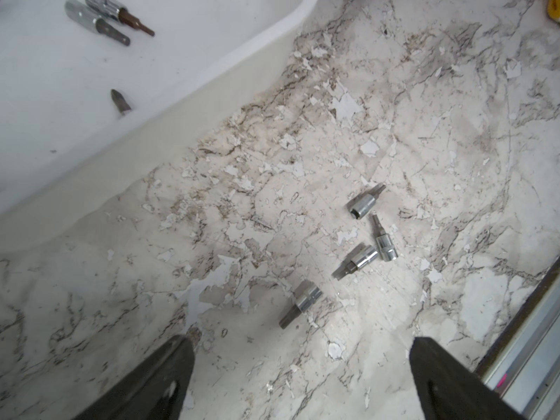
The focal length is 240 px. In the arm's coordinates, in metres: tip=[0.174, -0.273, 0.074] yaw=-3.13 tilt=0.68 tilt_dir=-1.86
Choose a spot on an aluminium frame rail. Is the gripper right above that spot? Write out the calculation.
Aluminium frame rail: at (543, 308)
Going straight down, the gripper lands at: (278, 313)
Error right in the image ~ 0.228 m
Error up in the image ~ -0.008 m (measured parallel to the ground, though from here the point appears above the landing spot)
Image right, in the arm's axes = (cos(yaw), sin(yaw)) = (cos(-3.13), sin(-3.13)) = (-1.000, -0.012)
Image up, in the arm's axes = (-sin(yaw), cos(yaw)) = (0.012, -1.000)
Move = error right * image right + error up * image up = 0.228 * (-1.000, -0.012) + (-0.008) * (0.012, -1.000) = (-0.228, 0.005) m
Target = tip + move = (0.174, -0.273) + (-0.228, 0.005) = (-0.054, -0.268) m
Length of the move = sqrt((-0.228)**2 + 0.005**2) = 0.228 m
Lined up (within 0.02 m)? 0.228 >= 0.02, so no
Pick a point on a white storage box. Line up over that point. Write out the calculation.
White storage box: at (52, 91)
Going straight down, the gripper lands at: (278, 313)
Error right in the image ~ -0.138 m
Error up in the image ~ 0.127 m
Image right, in the arm's axes = (cos(yaw), sin(yaw)) = (cos(-3.13), sin(-3.13)) = (-1.000, -0.012)
Image up, in the arm's axes = (-sin(yaw), cos(yaw)) = (0.012, -1.000)
Move = error right * image right + error up * image up = -0.138 * (-1.000, -0.012) + 0.127 * (0.012, -1.000) = (0.140, -0.125) m
Target = tip + move = (0.174, -0.273) + (0.140, -0.125) = (0.314, -0.398) m
Length of the move = sqrt(0.140**2 + (-0.125)**2) = 0.188 m
Already lined up (within 0.02 m)? 0.188 >= 0.02, so no
